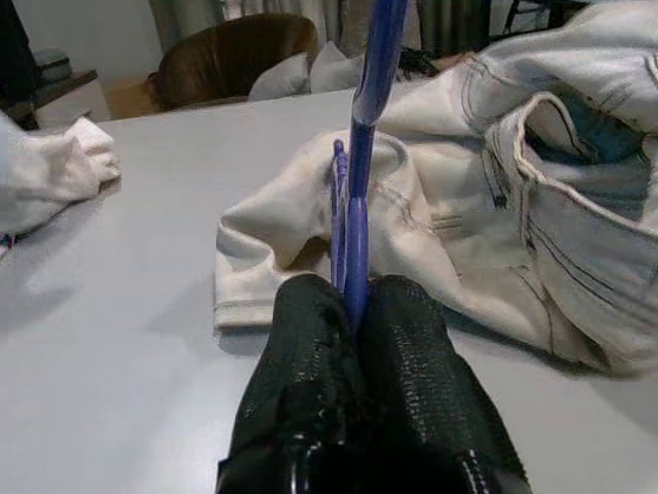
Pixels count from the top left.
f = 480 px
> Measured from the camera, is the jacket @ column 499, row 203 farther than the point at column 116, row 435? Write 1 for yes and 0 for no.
1
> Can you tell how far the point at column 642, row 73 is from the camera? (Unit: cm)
25.0 centimetres.
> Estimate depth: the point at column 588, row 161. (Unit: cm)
30.0 centimetres.
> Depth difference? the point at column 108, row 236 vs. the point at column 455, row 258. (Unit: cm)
11.2 centimetres.
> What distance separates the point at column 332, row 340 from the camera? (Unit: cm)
7.0 centimetres.
